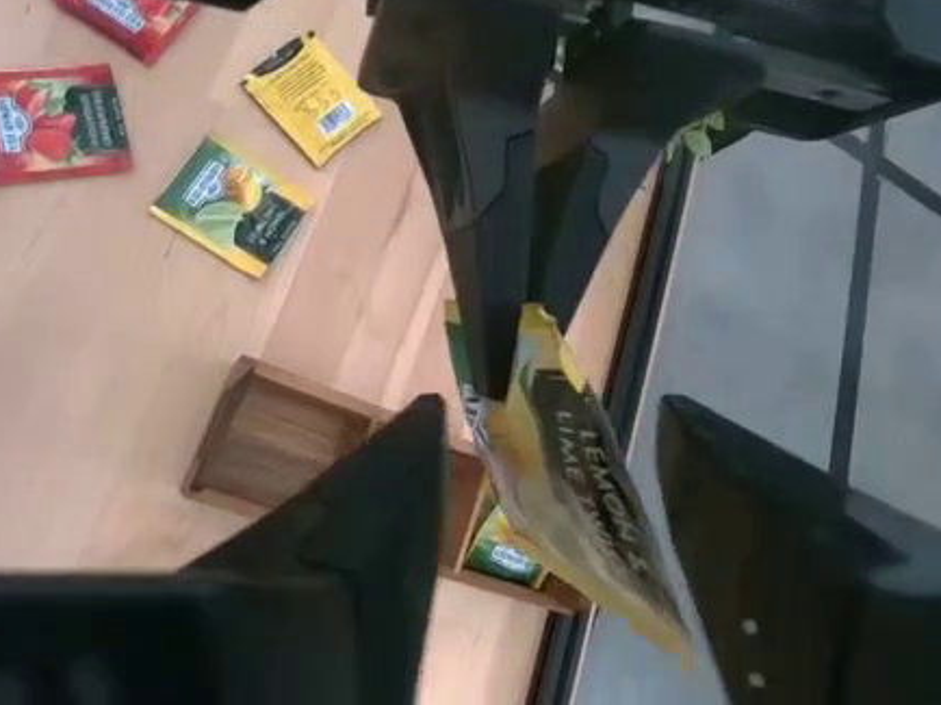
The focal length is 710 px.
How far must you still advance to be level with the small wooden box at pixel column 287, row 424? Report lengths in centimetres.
Around 27.5 centimetres to go.
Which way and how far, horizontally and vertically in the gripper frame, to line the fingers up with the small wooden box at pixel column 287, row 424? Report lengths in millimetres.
It's 120 millimetres left and 156 millimetres down in the gripper's frame.
